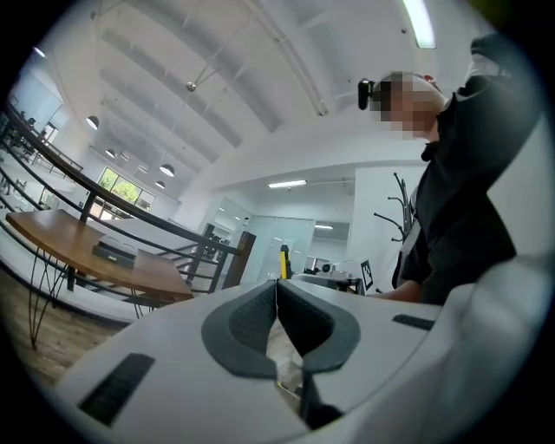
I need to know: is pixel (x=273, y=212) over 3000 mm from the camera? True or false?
True.
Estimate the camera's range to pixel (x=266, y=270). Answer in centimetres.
370.3 cm.
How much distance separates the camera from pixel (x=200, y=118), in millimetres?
2708 mm.
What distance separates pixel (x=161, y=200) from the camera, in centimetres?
544.6 cm.
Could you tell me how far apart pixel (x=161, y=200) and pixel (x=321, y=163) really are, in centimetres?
759.8 cm.
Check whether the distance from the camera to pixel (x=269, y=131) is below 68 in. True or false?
False.
